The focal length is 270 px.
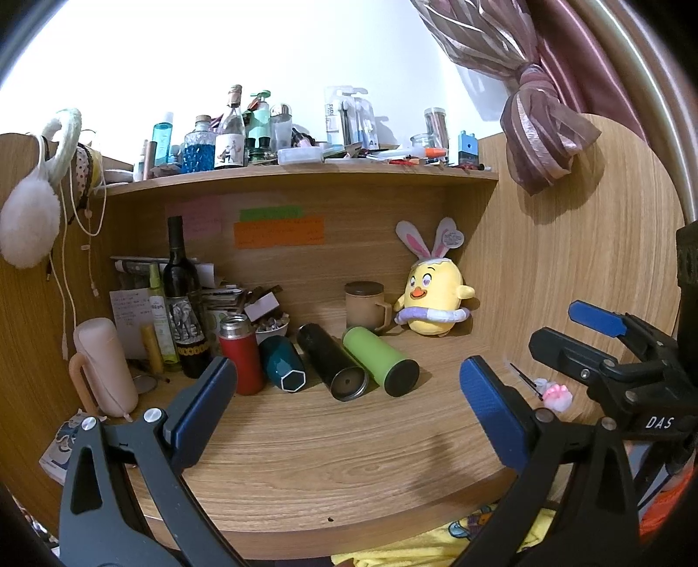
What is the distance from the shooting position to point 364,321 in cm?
59.6

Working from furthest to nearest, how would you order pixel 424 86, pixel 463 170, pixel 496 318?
pixel 424 86 → pixel 496 318 → pixel 463 170

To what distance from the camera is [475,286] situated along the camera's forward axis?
57.4 centimetres

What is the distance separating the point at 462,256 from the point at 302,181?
0.41m

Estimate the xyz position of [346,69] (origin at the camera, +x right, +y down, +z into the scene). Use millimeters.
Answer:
(-5, -571, 542)

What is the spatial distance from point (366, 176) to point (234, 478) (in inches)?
19.23

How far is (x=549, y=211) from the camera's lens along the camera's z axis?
34.1 centimetres

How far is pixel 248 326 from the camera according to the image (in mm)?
394

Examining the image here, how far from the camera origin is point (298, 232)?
60.8 centimetres

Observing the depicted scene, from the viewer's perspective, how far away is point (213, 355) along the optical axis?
1.535ft

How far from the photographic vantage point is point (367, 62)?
1.796 feet

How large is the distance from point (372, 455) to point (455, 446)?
0.11 m

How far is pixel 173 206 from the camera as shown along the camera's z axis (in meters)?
0.52

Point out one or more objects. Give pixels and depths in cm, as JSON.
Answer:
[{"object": "dark lid", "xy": [364, 288], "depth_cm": 60.8}, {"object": "wooden desk", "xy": [327, 454], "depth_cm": 28.3}, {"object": "yellow plush chick", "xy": [434, 301], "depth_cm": 55.7}, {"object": "black tumbler", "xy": [332, 362], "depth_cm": 40.6}, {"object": "red flask", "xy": [241, 354], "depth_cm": 37.9}, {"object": "wine bottle", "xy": [183, 301], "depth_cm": 39.6}]

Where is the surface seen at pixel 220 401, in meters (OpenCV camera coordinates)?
(-0.049, 0.045, 0.087)

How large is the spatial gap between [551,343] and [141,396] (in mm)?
558

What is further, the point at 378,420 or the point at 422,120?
the point at 422,120

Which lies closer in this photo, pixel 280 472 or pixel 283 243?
pixel 280 472
